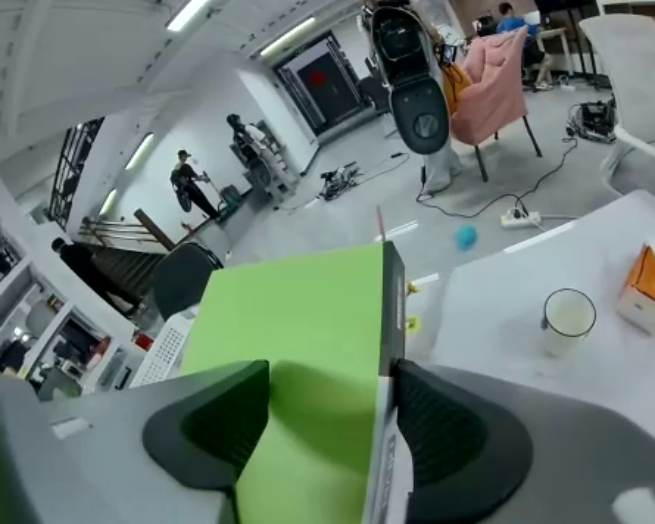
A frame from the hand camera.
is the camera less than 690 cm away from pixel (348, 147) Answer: yes
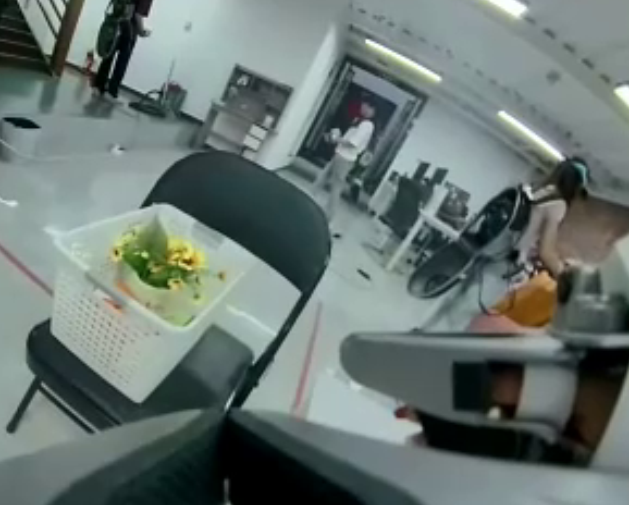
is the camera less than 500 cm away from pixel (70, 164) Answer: yes
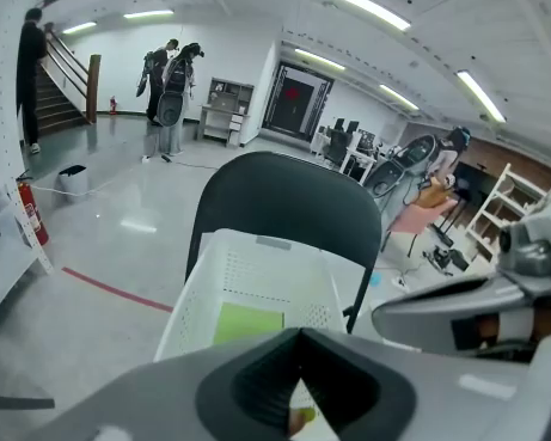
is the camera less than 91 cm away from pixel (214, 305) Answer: yes
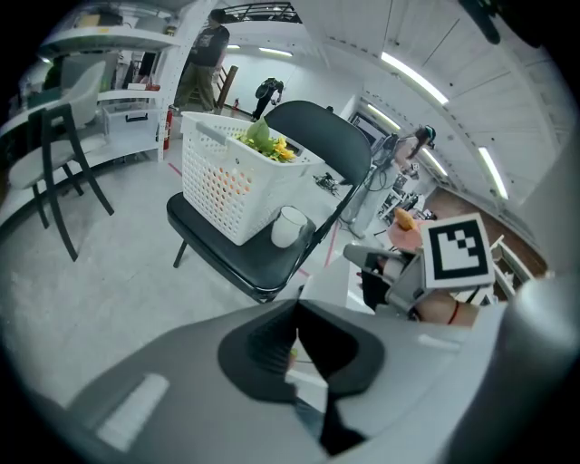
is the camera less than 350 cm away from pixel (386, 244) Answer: yes
